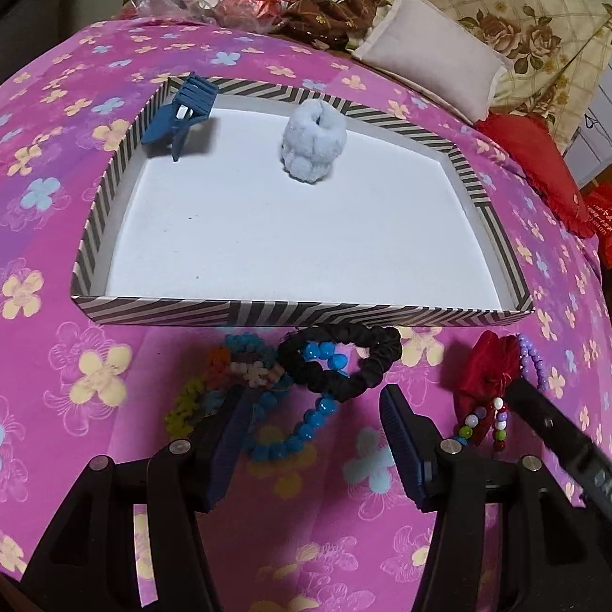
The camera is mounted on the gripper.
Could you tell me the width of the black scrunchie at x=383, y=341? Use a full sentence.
A grasp on the black scrunchie at x=383, y=341 requires a jaw opening of about 42 millimeters.
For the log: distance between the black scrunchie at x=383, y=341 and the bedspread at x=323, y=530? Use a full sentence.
In the real scene, the black scrunchie at x=383, y=341 and the bedspread at x=323, y=530 are separated by 117 millimeters, point to point.
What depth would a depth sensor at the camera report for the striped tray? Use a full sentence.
The z-distance from the camera to the striped tray is 106 millimeters.
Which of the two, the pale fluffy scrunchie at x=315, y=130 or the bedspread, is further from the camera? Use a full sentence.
Checking the pale fluffy scrunchie at x=315, y=130 against the bedspread, the farther from the camera turns out to be the pale fluffy scrunchie.
